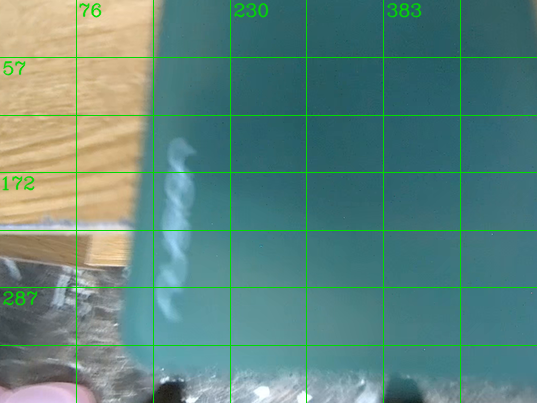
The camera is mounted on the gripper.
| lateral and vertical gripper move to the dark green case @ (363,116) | right: 16 millimetres / up: 69 millimetres |
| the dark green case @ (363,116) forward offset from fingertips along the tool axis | 5 millimetres |
